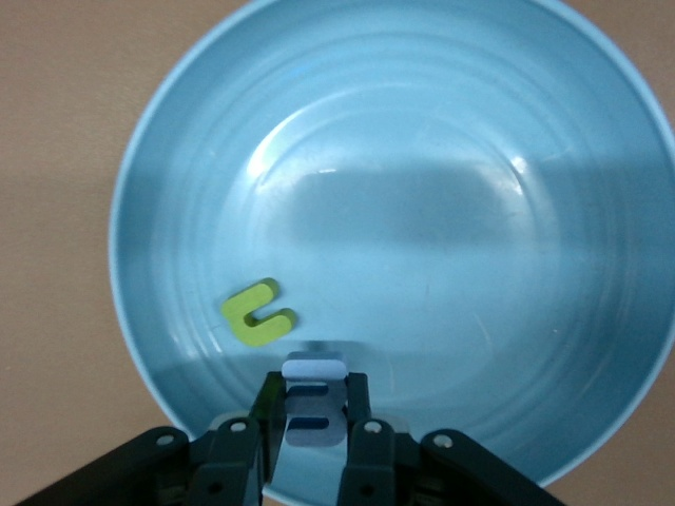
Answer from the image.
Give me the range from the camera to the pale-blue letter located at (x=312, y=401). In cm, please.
15 centimetres.
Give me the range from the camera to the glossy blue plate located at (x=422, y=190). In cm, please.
16 centimetres.
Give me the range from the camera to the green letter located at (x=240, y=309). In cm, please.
16 centimetres.
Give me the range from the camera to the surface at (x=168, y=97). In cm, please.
13 centimetres.
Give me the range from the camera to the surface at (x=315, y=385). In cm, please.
15 centimetres.
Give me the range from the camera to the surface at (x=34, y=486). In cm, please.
20 centimetres.
